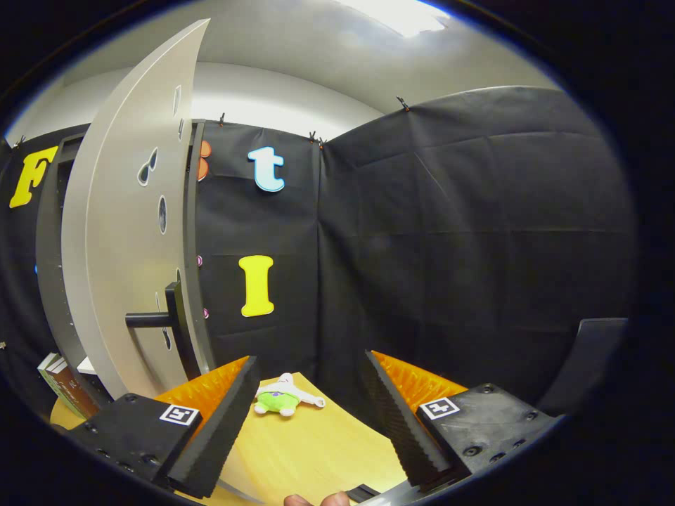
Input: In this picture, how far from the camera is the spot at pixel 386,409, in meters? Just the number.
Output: 0.087
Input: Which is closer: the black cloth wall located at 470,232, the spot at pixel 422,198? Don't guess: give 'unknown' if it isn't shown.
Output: black cloth wall located at 470,232
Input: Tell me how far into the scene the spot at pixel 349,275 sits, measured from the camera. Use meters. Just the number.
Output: 0.940
